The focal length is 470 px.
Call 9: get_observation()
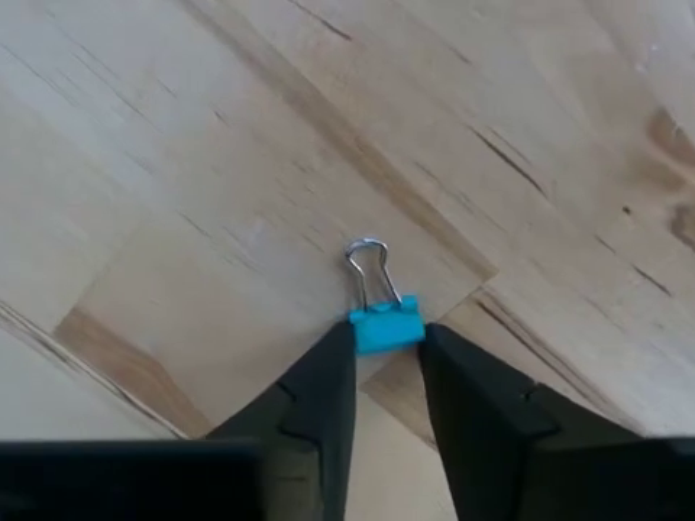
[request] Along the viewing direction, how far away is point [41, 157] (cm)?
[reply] 9.5
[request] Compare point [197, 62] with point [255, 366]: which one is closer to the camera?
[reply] point [197, 62]
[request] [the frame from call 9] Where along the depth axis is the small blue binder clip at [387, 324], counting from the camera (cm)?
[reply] 10.0
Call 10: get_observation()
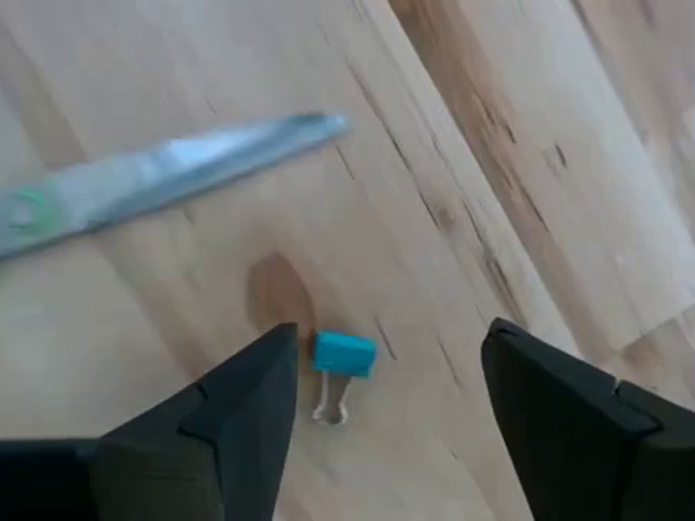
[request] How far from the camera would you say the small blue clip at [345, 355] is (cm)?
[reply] 12.3
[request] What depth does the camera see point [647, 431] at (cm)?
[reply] 6.0
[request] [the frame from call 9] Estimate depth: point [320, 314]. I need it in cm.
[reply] 10.6
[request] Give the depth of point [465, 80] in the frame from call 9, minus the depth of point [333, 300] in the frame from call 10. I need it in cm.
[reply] -3.9
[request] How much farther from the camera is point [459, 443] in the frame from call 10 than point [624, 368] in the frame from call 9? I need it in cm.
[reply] 2.2
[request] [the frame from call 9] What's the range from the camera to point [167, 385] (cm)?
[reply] 11.4
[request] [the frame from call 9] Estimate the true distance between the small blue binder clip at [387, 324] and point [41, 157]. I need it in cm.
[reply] 7.8
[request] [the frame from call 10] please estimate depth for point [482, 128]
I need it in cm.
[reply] 12.6
